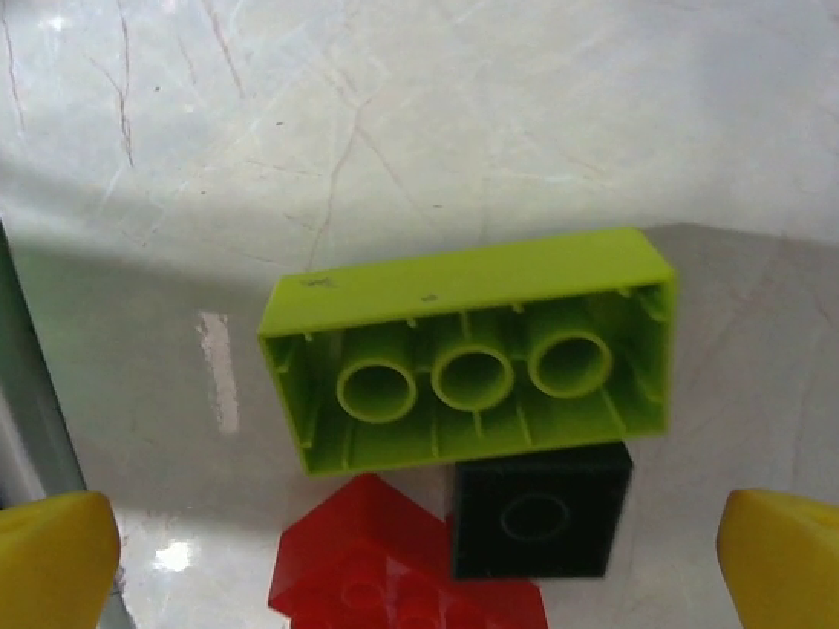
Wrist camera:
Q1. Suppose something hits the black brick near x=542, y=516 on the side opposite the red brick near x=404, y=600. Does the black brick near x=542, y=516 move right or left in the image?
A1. left

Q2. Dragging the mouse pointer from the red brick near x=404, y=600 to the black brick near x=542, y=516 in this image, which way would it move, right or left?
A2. right

